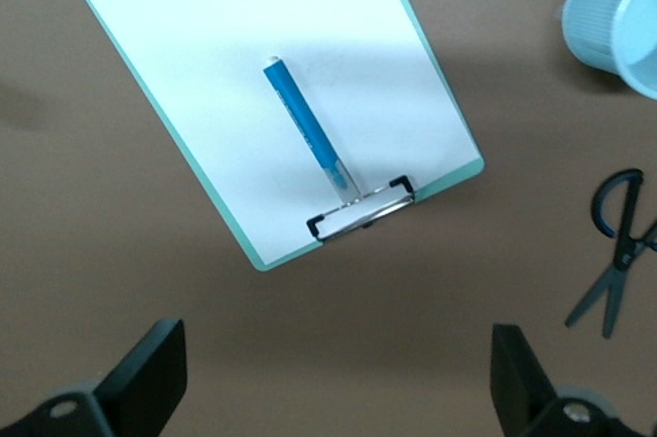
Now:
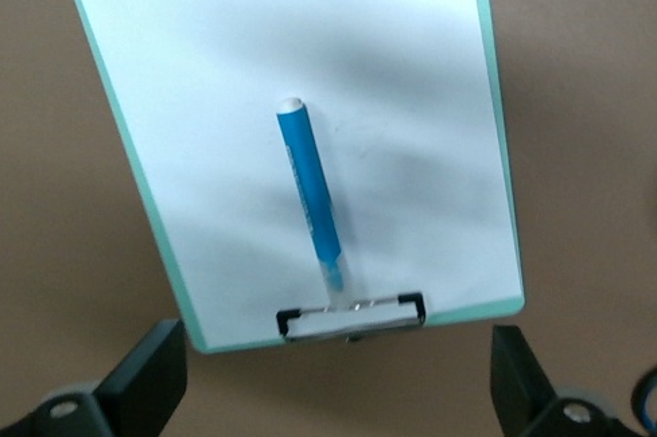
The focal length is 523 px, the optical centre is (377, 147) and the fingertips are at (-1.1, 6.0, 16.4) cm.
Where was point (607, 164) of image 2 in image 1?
[508, 39]
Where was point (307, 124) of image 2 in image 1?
[286, 71]
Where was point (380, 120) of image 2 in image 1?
[336, 54]
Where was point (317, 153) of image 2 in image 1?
[298, 90]
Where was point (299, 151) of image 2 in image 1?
[285, 90]
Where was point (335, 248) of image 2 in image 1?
[332, 155]
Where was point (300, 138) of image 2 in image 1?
[283, 81]
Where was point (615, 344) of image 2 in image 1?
[563, 175]
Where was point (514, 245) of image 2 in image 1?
[462, 121]
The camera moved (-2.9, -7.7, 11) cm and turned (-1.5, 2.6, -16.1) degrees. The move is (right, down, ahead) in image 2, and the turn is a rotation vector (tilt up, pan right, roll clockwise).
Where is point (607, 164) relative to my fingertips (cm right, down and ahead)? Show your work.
Same point in image 1: (508, 39)
Lens distortion: small
Corrected for the turn = (508, 39) rotated by (1.5, -2.6, 16.1) degrees = (510, 63)
Shift in y = 63 - 164 = -101 px
Pixels from centre = 63 - 147 = -84 px
Depth = (focal length · move down - pixels from centre · move ahead) / shift = (523 · (-7.7) - (-84) · 11) / (-101) = (-4027.1 - (-924)) / (-101) = -3103.1 / (-101) = 30.7 cm
Right of the camera ≈ 13.7 cm
Down from the camera ≈ 1.0 cm
From the fingertips = (right, down, depth) - fingertips = (13.7, 1.0, 30.7) - (-1.1, 6.0, 16.4) = (14.8, -5.0, 14.3) cm
Between the fingers? no
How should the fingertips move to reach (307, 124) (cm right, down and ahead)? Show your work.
Same point in image 1: (286, 71)
Lens distortion: small
Corrected for the turn = (286, 71) rotated by (1.5, -2.6, 16.1) degrees = (288, 31)
Shift in y = 31 - 124 = -93 px
Pixels from centre = 31 - 147 = -116 px
Depth = (focal length · move down - pixels from centre · move ahead) / shift = (523 · (-7.7) - (-116) · 11) / (-93) = (-4027.1 - (-1276)) / (-93) = -2751.1 / (-93) = 29.6 cm
Right of the camera = (x - centre x) · depth / focal length = (307 - 377) · 29.6 / 523 = -4.0 cm
Down from the camera = (y - centre y) · depth / focal length = (124 - 147) · 29.6 / 523 = -1.3 cm
From the fingertips = (right, down, depth) - fingertips = (-4.0, -1.3, 29.6) - (-1.1, 6.0, 16.4) = (-2.9, -7.3, 13.2) cm
Between the fingers? no
